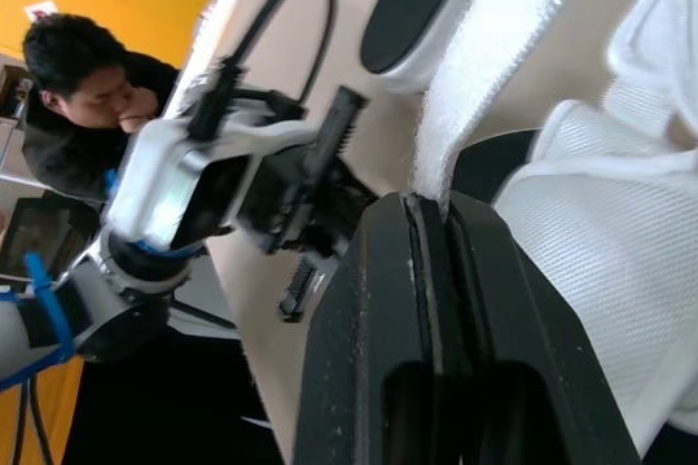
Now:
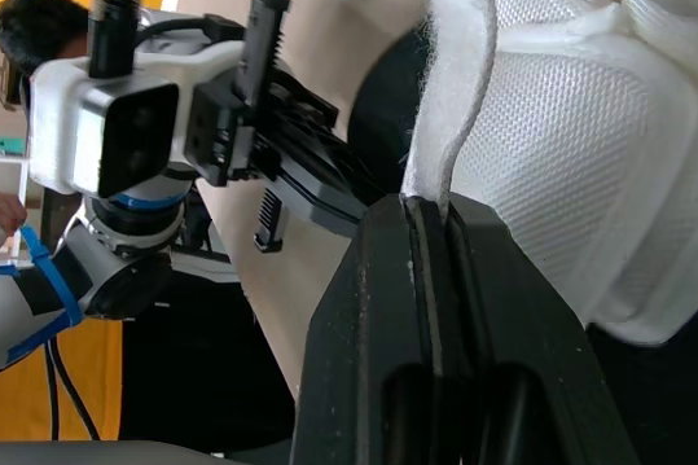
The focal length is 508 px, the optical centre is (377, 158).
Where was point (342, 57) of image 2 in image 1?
[391, 146]
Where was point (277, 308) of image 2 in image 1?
[282, 376]
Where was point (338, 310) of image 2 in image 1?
on the gripper
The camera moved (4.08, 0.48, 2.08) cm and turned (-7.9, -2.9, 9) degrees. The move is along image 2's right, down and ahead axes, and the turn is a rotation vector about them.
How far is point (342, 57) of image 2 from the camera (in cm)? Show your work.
Match in image 1: (391, 146)
Lens distortion: small
Without the rotation = (391, 146) rotated by (7.9, 2.9, -9) degrees = (409, 71)
Disparity in x = 409 - 342 = 67 px
Pixels from centre = 409 - 377 = 32 px
Depth = (focal length * move right - pixels from centre * move ahead) / disparity = (508 * 4.08 - 32 * 2.08) / 67 = (2072.64 - 66.56) / 67 = 2006.08 / 67 = 29.9 cm
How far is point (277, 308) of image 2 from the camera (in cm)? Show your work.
Match in image 1: (282, 376)
Lens distortion: small
Without the rotation = (282, 376) rotated by (7.9, 2.9, -9) degrees = (340, 306)
Disparity in x = 340 - 277 = 63 px
Pixels from centre = 340 - 377 = -37 px
Depth = (focal length * move right - pixels from centre * move ahead) / disparity = (508 * 4.08 - (-37) * 2.08) / 63 = (2072.64 - (-76.96)) / 63 = 2149.6 / 63 = 34.1 cm
